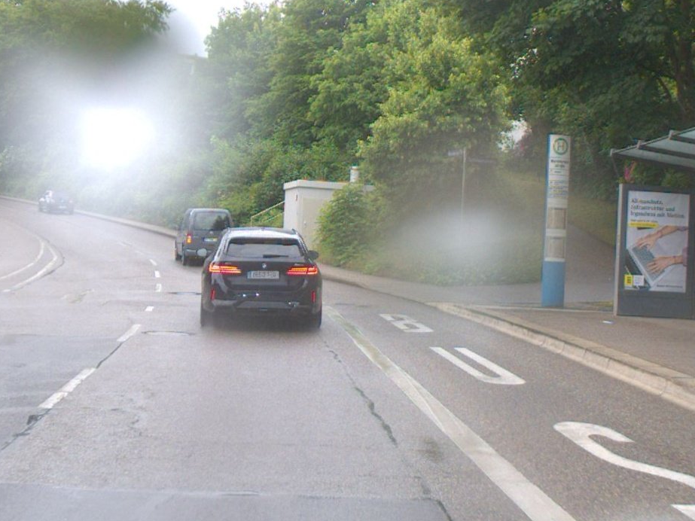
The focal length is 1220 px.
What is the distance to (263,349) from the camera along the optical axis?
15897 millimetres

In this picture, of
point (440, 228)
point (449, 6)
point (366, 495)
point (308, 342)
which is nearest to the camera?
point (366, 495)

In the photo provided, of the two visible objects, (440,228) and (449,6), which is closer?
(449,6)

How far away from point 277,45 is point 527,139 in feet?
53.7

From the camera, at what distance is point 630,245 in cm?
2227

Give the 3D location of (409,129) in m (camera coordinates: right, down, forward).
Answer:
(1.85, -3.67, 35.90)

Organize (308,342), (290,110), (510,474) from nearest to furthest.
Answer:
(510,474) < (308,342) < (290,110)

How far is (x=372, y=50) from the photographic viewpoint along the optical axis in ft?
185

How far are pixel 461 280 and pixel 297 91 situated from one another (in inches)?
1391

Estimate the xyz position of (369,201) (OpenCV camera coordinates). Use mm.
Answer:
(775, -2023, 43510)

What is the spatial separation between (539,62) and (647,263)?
15.5 feet

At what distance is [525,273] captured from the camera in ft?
108

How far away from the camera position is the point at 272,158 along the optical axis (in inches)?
2286

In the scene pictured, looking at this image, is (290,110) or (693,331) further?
(290,110)

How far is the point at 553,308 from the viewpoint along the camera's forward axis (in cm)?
2391

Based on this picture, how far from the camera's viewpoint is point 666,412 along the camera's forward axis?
36.3 feet

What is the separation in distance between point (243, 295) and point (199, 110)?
6131cm

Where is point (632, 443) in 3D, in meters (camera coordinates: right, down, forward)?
(2.18, 1.33, 9.41)

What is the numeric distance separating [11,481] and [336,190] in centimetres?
4148

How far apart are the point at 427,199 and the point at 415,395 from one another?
2551 cm

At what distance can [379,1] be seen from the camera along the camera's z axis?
62.1m

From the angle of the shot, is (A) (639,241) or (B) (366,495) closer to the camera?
(B) (366,495)

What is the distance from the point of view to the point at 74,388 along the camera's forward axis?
1170 cm
